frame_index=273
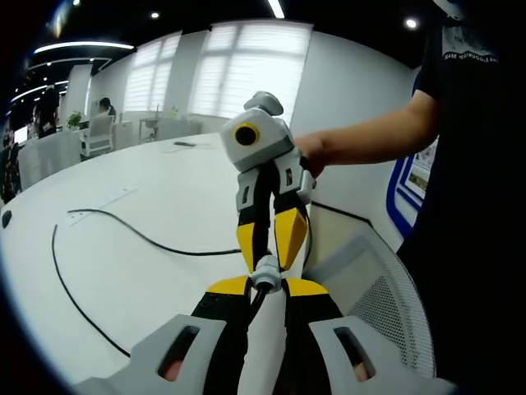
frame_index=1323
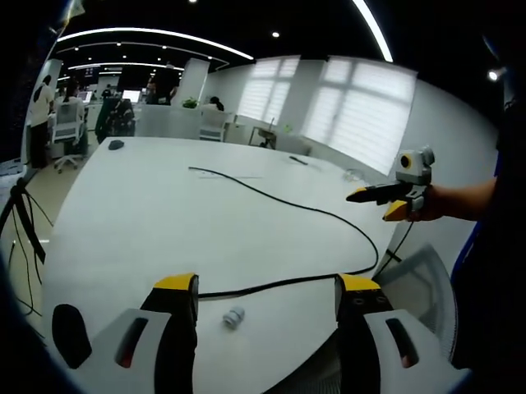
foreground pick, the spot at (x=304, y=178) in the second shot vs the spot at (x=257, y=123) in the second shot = the spot at (x=304, y=178) in the second shot
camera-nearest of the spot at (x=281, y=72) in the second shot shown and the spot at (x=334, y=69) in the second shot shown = the spot at (x=334, y=69) in the second shot shown
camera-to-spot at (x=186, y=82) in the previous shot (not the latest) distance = 7.7 ft
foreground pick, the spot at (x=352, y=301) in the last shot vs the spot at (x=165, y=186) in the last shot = the spot at (x=352, y=301) in the last shot
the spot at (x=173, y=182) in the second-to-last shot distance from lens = 2.0 ft
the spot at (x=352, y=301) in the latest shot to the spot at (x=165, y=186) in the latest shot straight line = 1.7 ft
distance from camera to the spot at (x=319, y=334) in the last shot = 0.7 ft
